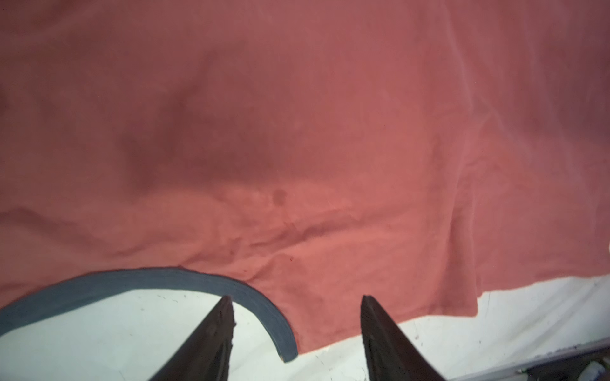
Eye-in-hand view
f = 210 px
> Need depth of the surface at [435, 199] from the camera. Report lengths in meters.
0.217 meters
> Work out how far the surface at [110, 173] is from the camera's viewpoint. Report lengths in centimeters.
16.6 centimeters
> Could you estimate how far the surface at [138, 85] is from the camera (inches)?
6.4 inches
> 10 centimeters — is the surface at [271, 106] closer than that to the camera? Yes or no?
No
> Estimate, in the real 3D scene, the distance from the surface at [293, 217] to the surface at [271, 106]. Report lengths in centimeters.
9.2 centimeters
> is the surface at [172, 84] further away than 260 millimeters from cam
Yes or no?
No
